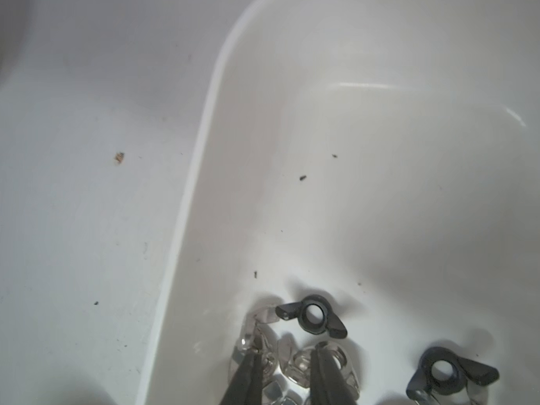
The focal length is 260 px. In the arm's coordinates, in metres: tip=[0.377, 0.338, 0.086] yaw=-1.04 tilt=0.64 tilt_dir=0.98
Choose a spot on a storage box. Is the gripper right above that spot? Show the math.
Storage box: at (402, 169)
Going straight down, the gripper lands at: (297, 313)
Offset right in the image ≈ 0.056 m
Offset up in the image ≈ 0.075 m
Image right, in the arm's axes = (cos(yaw), sin(yaw)) = (cos(-1.04), sin(-1.04)) = (0.506, -0.862)
Image up, in the arm's axes = (-sin(yaw), cos(yaw)) = (0.862, 0.506)
Move = offset right × image right + offset up × image up = 0.056 × (0.506, -0.862) + 0.075 × (0.862, 0.506) = (0.093, -0.010) m
New position = tip + move = (0.377, 0.338) + (0.093, -0.010) = (0.470, 0.328) m
Distance to move = √(0.093² + (-0.010)²) = 0.094 m
Lined up (within 0.02 m)? 0.094 ≥ 0.02, so no
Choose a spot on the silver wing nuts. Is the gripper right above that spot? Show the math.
Silver wing nuts: at (297, 366)
Going straight down, the gripper lands at: (297, 313)
Offset right in the image ≈ -0.001 m
Offset up in the image ≈ -0.027 m
Image right, in the arm's axes = (cos(yaw), sin(yaw)) = (cos(-1.04), sin(-1.04)) = (0.506, -0.862)
Image up, in the arm's axes = (-sin(yaw), cos(yaw)) = (0.862, 0.506)
Move = offset right × image right + offset up × image up = -0.001 × (0.506, -0.862) + (-0.027) × (0.862, 0.506) = (-0.024, -0.013) m
New position = tip + move = (0.377, 0.338) + (-0.024, -0.013) = (0.353, 0.325) m
Distance to move = √((-0.024)² + (-0.013)²) = 0.027 m
Lined up (within 0.02 m)? 0.027 ≥ 0.02, so no
